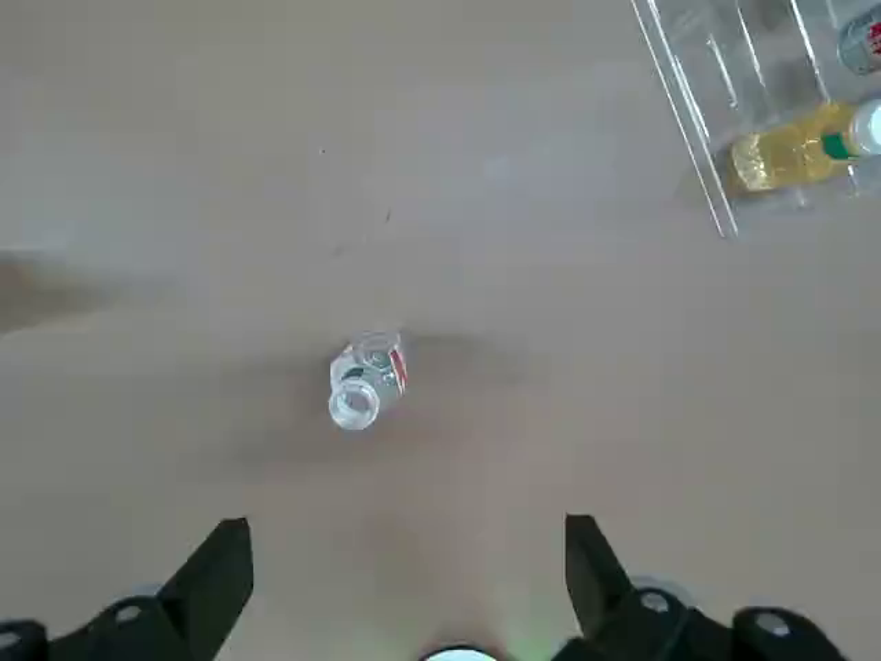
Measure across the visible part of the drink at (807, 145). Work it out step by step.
Actual span ≈ 5.9 cm
Endpoints: (798, 120), (821, 179)
Span in the image = √((821 − 798)² + (179 − 120)²) = 63 px
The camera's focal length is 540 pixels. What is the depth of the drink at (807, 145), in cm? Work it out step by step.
Distance from the camera = focal length × actual span / span in the image = 540 × 5.9 / 63 = 50.6 cm
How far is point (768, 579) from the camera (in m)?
0.667
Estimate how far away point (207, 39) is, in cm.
57.2
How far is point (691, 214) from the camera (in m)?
0.594
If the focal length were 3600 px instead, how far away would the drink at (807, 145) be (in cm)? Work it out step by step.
Distance from the camera = focal length × actual span / span in the image = 3600 × 5.9 / 63 = 337.1 cm
